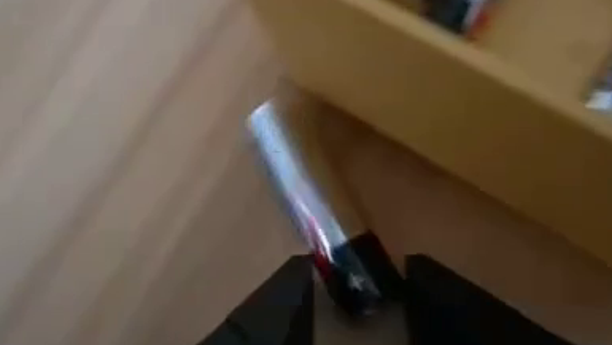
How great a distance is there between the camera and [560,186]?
77 millimetres

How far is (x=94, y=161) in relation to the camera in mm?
125

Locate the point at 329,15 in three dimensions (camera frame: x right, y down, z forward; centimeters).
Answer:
(0.3, -2.1, 7.1)

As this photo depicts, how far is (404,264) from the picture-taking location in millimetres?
105

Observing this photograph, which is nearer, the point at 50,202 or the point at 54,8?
the point at 50,202

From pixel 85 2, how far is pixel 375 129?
0.090 meters

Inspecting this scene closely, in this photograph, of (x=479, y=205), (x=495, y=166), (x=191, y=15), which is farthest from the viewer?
(x=191, y=15)

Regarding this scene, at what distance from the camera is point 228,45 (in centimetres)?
13.2

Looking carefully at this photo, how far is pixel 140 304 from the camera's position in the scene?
4.36 inches

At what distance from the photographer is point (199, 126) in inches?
4.90

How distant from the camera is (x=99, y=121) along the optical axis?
0.129m

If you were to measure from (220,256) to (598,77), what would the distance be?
0.091 m

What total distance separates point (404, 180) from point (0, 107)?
106mm

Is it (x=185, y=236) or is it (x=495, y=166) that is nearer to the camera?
(x=495, y=166)

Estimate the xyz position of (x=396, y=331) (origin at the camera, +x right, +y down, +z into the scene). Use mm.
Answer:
(18, 32, 102)

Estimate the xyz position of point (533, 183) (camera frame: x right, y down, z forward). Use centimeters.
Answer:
(3.7, 0.2, 8.2)

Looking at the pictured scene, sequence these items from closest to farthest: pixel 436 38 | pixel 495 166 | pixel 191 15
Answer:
pixel 436 38
pixel 495 166
pixel 191 15

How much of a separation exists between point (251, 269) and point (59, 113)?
0.217ft

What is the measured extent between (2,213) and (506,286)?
4.57 inches

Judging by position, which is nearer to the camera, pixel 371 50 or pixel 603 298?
pixel 371 50

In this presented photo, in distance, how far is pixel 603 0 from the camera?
118 mm

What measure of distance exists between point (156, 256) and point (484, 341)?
0.074m

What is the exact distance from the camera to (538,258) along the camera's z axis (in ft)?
0.338
